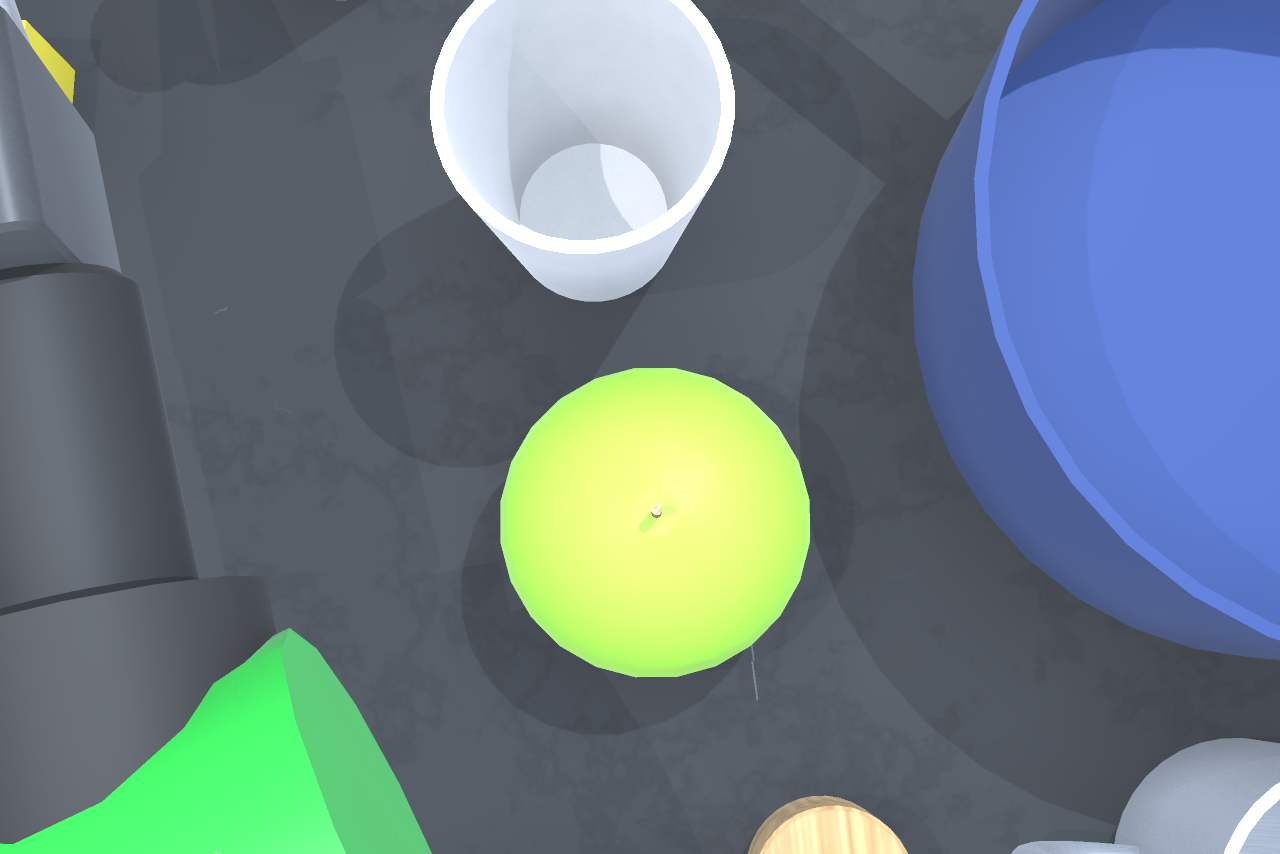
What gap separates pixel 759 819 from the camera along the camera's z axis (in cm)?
51.5

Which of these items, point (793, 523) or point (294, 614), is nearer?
point (793, 523)

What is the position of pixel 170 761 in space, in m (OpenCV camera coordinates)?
(-0.084, 0.060, 0.345)

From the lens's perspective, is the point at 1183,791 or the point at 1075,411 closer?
the point at 1183,791

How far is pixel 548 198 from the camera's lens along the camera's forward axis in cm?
52.9

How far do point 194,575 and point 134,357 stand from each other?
0.147 ft

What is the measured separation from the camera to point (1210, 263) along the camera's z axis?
528mm

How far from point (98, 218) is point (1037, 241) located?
25.1cm

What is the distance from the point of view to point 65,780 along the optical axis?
34.3 centimetres

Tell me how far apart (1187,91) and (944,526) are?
0.138 metres

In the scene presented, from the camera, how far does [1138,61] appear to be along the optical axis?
1.752 feet

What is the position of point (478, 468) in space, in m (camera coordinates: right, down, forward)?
(-0.044, 0.011, 0.525)

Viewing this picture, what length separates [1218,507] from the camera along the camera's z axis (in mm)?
520

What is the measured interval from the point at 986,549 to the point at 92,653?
26.0cm

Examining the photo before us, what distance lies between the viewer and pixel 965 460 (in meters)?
0.508

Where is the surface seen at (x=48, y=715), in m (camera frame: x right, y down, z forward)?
(-0.105, 0.051, 0.345)

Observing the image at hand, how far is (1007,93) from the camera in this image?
1.748 feet

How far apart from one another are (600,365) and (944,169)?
0.107 meters

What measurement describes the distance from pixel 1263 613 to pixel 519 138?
23.4cm

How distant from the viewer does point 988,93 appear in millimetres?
419

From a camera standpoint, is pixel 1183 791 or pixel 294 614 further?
pixel 294 614
